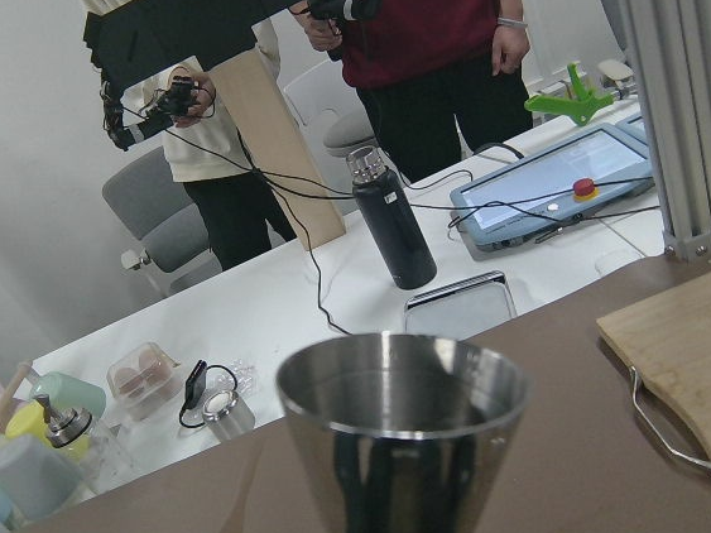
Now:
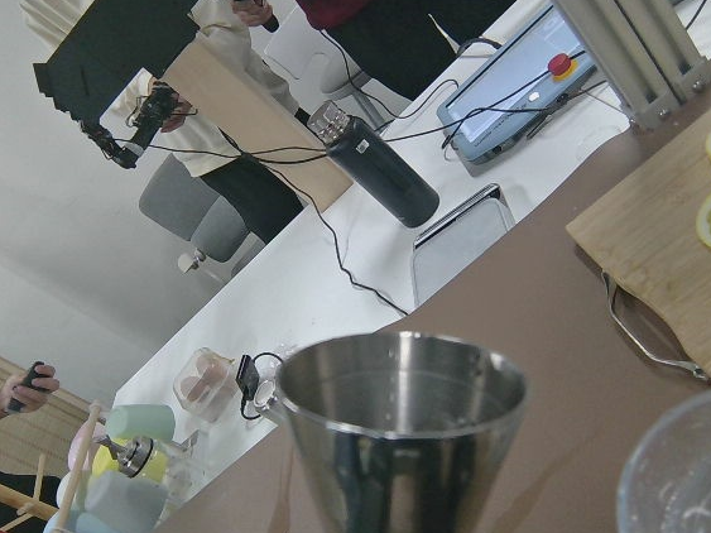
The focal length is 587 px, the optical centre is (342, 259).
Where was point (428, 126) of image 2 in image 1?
[439, 203]
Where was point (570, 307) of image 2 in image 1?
[589, 392]
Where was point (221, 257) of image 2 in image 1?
[166, 266]
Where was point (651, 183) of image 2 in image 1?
[685, 303]
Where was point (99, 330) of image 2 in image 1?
[7, 300]
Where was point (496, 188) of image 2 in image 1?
[502, 276]
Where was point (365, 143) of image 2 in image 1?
[394, 195]
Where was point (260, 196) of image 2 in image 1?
[235, 219]
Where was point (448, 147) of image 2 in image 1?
[454, 228]
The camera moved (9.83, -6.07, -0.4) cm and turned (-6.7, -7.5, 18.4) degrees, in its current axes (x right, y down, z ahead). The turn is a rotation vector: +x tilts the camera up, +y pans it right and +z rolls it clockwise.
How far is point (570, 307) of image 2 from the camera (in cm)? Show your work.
Match in image 1: (589, 392)
Lens distortion: small
Corrected for the turn = (589, 392) rotated by (6.7, 7.5, -18.4) degrees = (701, 228)
Parallax in x = 701 − 570 = 131 px
Pixels from centre = 701 − 342 = 359 px
Depth = (focal length × move right − pixels from centre × move ahead) ÷ parallax = (587 × 9.83 − 359 × (-0.4)) ÷ 131 = (5770.21 − (-143.6)) ÷ 131 = 5913.81 ÷ 131 = 45.1 cm
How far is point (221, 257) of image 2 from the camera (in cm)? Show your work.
Match in image 1: (166, 266)
Lens distortion: small
Corrected for the turn = (166, 266) rotated by (6.7, 7.5, -18.4) degrees = (246, 241)
Parallax in x = 246 − 221 = 25 px
Pixels from centre = 246 − 342 = -96 px
Depth = (focal length × move right − pixels from centre × move ahead) ÷ parallax = (587 × 9.83 − (-96) × (-0.4)) ÷ 25 = (5770.21 − 38.4) ÷ 25 = 5731.81 ÷ 25 = 229.3 cm
